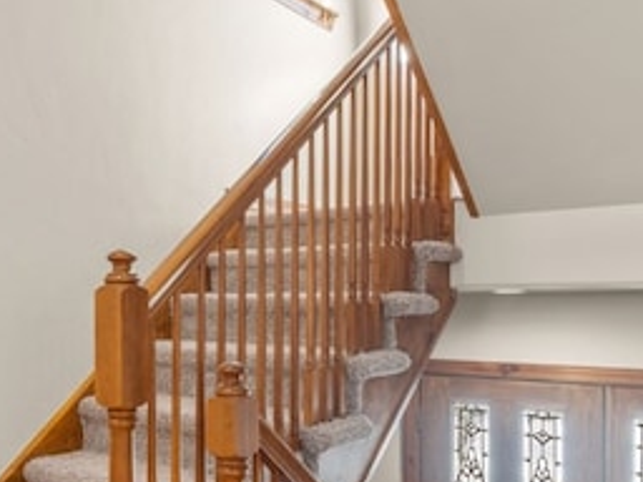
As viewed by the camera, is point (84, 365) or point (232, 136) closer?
point (84, 365)

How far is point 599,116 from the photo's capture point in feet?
8.91

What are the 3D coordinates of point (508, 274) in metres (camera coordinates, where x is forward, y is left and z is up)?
(3.17, -0.69, -0.15)

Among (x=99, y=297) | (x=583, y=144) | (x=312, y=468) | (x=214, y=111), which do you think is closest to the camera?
(x=99, y=297)

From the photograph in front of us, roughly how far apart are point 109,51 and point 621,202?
1934mm

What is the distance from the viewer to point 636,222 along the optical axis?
2.99 metres

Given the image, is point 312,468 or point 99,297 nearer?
point 99,297

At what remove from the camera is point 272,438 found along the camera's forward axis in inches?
68.1

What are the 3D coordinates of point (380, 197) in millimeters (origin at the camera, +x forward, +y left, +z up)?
(2824, -183, 142)

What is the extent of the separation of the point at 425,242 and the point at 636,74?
0.86 m

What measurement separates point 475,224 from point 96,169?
1509mm

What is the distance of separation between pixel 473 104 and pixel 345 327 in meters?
0.90

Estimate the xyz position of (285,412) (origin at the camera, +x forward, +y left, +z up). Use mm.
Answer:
(2334, 116, -524)

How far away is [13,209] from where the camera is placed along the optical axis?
97.1 inches

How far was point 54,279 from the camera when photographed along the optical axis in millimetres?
2614

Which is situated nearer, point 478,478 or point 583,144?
point 583,144

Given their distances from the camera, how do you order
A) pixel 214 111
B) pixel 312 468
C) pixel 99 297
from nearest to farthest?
pixel 99 297 → pixel 312 468 → pixel 214 111

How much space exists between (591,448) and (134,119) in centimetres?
267

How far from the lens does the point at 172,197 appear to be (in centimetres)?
329

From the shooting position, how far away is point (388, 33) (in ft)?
9.61

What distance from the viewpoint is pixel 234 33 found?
383cm

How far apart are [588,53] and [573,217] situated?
72 centimetres

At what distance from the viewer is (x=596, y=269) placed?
9.94ft
